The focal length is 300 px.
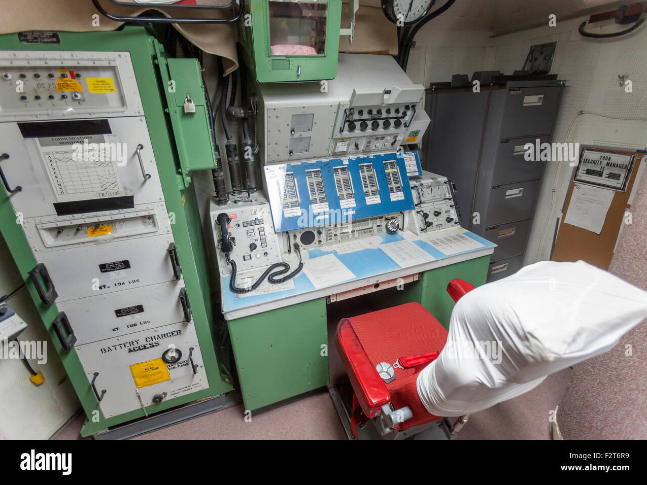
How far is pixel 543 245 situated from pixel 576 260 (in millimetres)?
421

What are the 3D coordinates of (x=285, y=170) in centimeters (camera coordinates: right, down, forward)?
(-26, -51, 208)

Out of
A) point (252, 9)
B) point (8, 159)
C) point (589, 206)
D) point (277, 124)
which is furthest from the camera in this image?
point (589, 206)

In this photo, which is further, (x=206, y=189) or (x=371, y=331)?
(x=206, y=189)

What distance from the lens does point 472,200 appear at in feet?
9.10

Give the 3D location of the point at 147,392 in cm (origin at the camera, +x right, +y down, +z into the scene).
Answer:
(-109, 94, 184)

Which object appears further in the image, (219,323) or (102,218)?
(219,323)

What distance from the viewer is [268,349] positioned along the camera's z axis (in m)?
1.79

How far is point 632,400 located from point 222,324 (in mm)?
2541

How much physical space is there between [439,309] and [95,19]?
8.24 ft

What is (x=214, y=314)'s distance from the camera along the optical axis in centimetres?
255

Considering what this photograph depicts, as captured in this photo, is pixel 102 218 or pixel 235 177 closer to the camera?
pixel 102 218

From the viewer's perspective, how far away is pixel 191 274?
67.3 inches

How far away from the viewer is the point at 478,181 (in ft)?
8.79

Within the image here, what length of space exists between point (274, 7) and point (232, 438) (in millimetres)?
2553

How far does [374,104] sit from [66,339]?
2.28m

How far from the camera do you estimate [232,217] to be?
1.92 m

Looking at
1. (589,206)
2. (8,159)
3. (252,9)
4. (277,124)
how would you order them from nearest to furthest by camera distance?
(8,159), (252,9), (277,124), (589,206)

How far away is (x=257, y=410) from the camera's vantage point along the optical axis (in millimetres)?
2076

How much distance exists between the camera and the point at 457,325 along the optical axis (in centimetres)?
88

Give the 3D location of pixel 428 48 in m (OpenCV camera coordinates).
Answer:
(1.02, -1.88, 2.86)

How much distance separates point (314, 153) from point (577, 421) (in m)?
2.21
